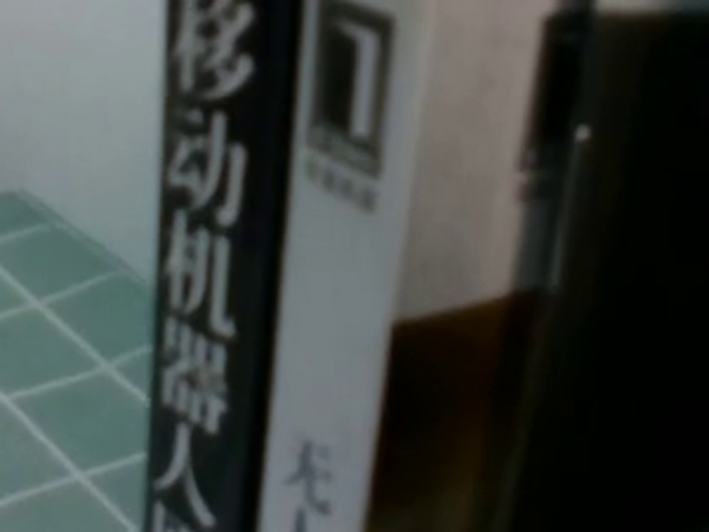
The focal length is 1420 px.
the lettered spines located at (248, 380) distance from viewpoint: 0.113 m.
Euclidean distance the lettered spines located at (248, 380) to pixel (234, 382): 0.002 m.
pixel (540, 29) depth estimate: 0.094 m.
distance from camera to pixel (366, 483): 0.107 m.
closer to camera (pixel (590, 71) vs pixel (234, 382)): Pixel (590, 71).
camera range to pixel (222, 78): 0.106 m.
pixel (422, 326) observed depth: 0.101 m.
